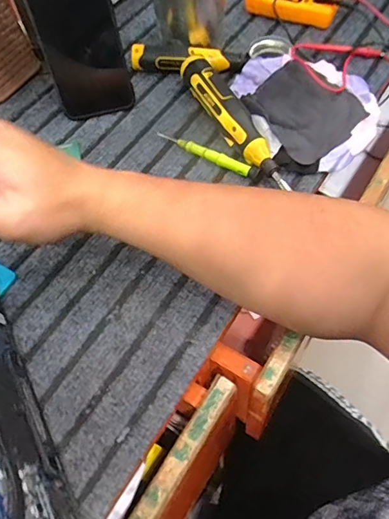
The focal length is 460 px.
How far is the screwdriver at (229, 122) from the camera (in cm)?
48.2
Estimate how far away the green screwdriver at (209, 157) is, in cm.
47.7
